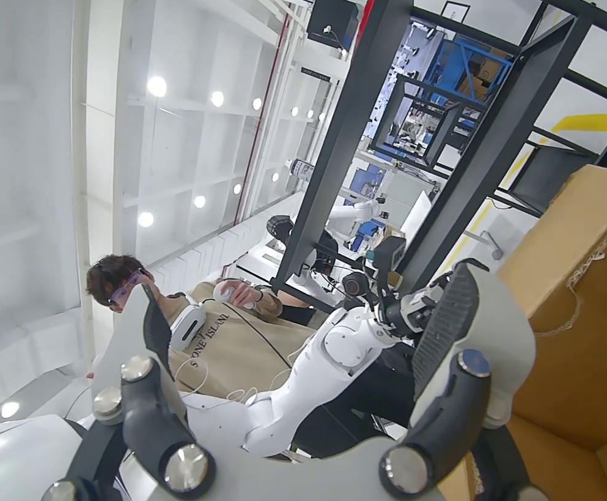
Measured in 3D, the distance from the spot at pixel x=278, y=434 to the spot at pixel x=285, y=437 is 19 millimetres.
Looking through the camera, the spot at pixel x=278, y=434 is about 574 millimetres away.
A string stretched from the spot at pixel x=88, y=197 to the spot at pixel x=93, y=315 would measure 1668 millimetres.
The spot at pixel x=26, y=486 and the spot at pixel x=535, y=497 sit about 487 millimetres from each other.
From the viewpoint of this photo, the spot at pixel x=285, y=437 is 581 millimetres away.
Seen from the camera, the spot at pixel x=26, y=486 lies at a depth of 308 millimetres.
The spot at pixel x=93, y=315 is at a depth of 4193 millimetres.
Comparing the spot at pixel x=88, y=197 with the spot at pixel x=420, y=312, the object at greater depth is the spot at pixel x=88, y=197.
